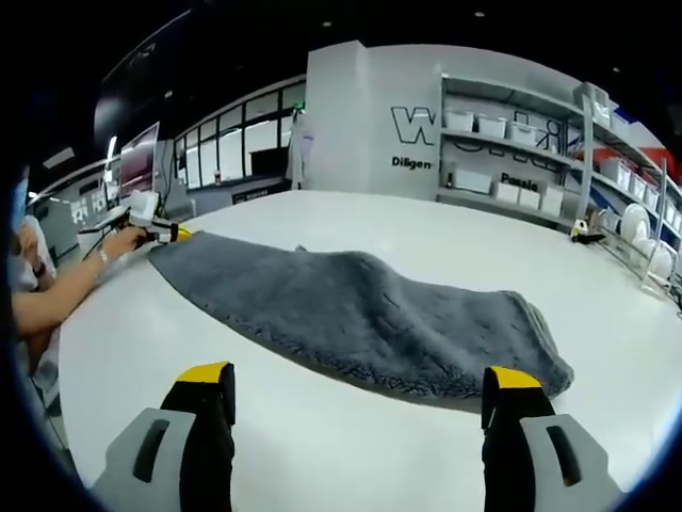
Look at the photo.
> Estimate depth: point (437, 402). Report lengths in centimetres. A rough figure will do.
About 14 centimeters from the camera.
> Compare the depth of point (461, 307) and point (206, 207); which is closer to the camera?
That's point (461, 307).
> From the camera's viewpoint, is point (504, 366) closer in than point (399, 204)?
Yes
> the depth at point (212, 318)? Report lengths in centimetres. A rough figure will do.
It's 22 centimeters away.
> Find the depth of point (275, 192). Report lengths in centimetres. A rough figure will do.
253 centimeters, roughly.
